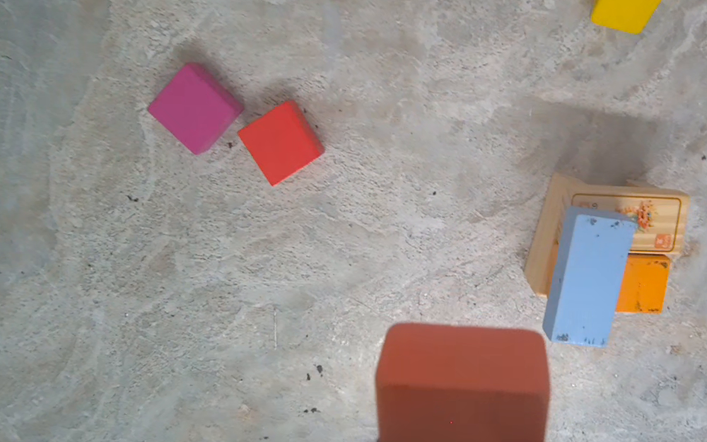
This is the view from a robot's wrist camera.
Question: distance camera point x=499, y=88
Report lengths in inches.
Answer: 9.5 inches.

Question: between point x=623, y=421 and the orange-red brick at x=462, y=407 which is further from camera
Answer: Point x=623, y=421.

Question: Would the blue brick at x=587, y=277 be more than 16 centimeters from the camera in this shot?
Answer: Yes.

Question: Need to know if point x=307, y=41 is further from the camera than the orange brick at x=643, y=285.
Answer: Yes.

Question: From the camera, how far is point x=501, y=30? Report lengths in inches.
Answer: 9.2 inches.

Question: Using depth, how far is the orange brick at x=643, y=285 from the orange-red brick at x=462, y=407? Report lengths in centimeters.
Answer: 18.7 centimeters.

